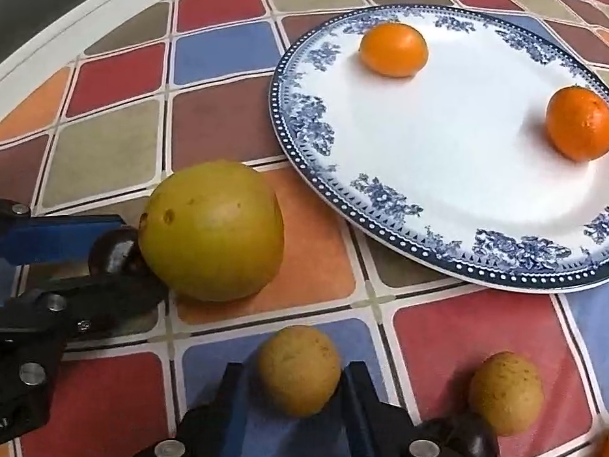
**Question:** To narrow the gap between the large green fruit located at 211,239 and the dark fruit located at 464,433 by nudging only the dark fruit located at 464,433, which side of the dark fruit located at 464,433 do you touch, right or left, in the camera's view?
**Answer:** Right

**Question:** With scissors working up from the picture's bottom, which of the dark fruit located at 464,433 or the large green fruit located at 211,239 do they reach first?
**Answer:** The dark fruit

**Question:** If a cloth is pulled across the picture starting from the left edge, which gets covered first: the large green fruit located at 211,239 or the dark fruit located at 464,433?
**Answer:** The large green fruit

